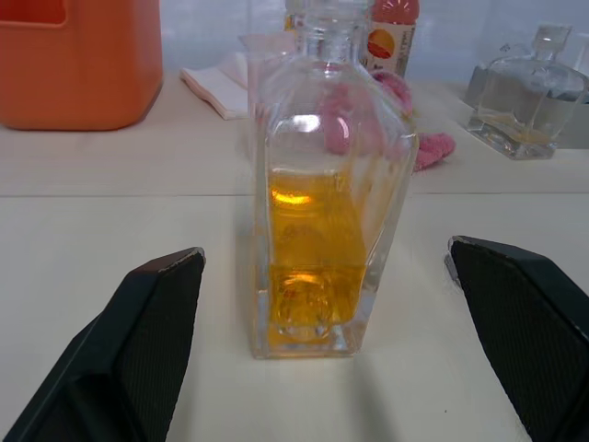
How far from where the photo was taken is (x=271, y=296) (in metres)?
0.150

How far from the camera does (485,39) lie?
73.3cm

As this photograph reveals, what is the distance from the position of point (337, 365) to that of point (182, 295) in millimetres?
111

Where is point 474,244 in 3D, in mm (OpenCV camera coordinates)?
(45, 7, 90)

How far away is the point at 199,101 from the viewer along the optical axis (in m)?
0.471

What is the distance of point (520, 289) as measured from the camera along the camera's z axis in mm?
72

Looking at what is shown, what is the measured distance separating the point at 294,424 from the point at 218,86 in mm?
439

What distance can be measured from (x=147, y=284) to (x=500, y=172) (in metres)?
0.377

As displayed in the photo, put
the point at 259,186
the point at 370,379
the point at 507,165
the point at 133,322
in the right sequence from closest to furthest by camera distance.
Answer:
1. the point at 133,322
2. the point at 259,186
3. the point at 370,379
4. the point at 507,165

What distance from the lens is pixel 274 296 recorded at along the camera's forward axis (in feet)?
0.492

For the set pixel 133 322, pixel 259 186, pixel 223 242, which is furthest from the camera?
pixel 223 242

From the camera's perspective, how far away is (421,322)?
0.193 meters

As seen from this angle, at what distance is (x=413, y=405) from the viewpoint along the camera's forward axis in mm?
156

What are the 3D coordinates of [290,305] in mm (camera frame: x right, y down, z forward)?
(-2, 37, 154)

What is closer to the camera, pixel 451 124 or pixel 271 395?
pixel 271 395

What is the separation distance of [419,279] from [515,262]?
5.65 inches

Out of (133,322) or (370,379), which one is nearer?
(133,322)

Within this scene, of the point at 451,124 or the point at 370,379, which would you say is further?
the point at 451,124

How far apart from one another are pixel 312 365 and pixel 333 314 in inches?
1.13

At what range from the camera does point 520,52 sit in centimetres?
38.2

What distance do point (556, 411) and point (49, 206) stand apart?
0.298 meters

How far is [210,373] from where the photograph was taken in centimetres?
16.0

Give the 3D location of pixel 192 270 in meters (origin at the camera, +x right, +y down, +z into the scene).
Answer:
(-0.025, 0.013, 0.091)
